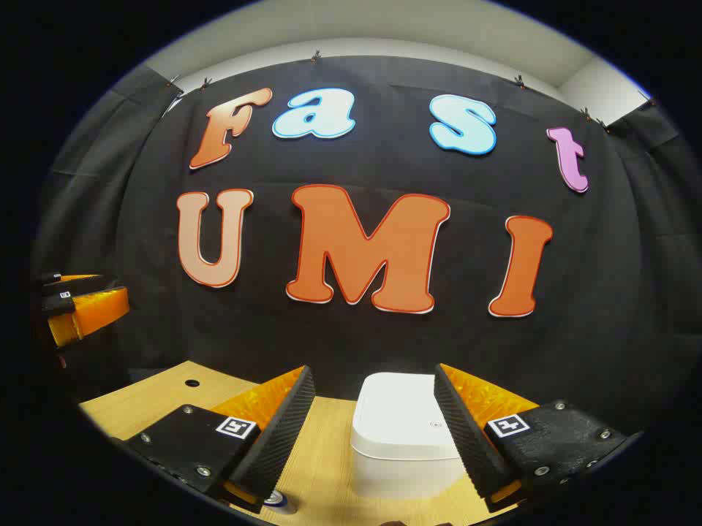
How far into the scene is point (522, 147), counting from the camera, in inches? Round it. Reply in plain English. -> The camera is separated from point (522, 147) by 17 inches.
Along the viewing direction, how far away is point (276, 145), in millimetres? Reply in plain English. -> The estimated depth of point (276, 145) from the camera is 498 millimetres.
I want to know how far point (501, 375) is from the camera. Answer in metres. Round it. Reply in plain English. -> The distance between the lens and point (501, 375) is 0.50 metres.
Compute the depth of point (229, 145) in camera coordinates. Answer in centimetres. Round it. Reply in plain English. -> Looking through the camera, point (229, 145) is about 51 centimetres away.
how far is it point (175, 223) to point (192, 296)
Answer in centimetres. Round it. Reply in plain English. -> From point (175, 223) to point (192, 296) it is 26 centimetres.
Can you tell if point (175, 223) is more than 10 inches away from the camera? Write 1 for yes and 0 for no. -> 1
